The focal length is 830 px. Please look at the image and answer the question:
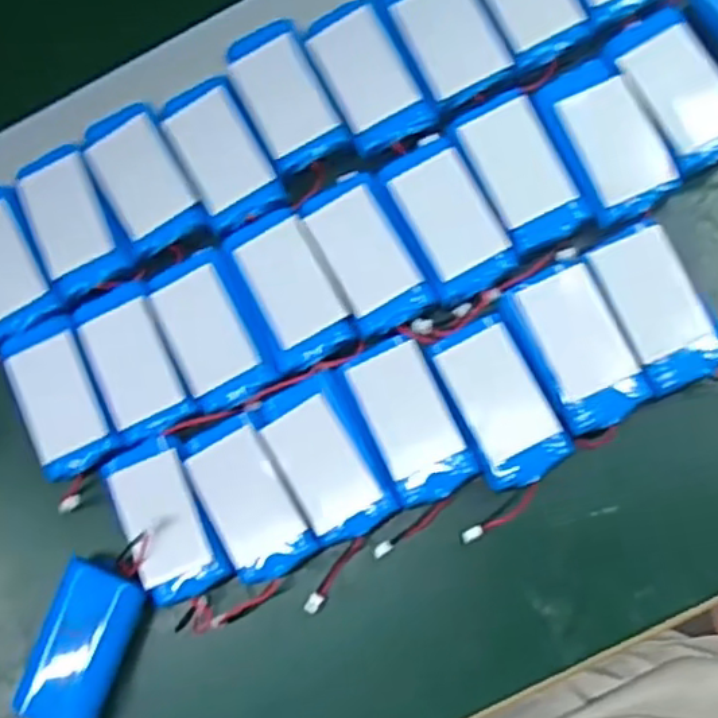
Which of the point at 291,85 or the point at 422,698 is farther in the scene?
the point at 291,85

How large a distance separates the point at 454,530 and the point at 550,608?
50mm

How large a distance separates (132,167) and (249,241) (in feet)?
0.21

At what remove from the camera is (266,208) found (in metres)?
0.36

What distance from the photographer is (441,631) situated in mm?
339

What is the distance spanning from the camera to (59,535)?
369 mm

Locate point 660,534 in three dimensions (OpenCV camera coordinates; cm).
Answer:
(12.3, 7.2, 33.5)

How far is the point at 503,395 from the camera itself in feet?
1.10

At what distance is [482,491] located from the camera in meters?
0.34

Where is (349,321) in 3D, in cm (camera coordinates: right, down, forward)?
(-0.4, -1.6, 34.9)

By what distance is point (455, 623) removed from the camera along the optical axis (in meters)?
0.34

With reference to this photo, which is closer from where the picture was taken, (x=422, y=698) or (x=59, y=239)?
(x=422, y=698)

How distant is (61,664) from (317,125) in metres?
0.26

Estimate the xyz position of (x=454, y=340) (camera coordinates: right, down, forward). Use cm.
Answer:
(4.0, -0.8, 34.7)

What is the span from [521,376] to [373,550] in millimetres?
96

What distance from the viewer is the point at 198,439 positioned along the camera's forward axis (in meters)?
0.35

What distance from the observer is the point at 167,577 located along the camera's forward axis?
1.107ft

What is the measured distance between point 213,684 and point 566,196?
0.26 meters

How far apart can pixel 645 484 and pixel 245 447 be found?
0.545ft

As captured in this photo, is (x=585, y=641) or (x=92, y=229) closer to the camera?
(x=585, y=641)

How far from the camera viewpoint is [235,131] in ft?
1.21
